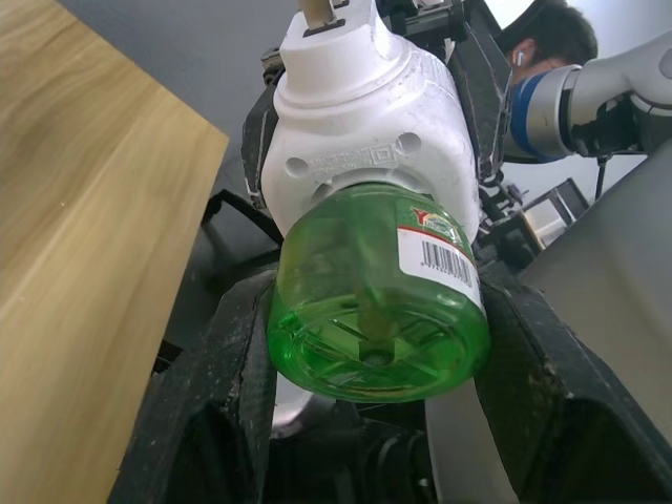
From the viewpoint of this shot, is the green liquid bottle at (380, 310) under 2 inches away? no
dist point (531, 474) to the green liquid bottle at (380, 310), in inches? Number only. 1.4
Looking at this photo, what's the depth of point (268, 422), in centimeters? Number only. 7.5
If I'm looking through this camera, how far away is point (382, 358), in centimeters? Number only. 7.7
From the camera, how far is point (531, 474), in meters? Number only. 0.065
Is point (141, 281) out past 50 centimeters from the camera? no
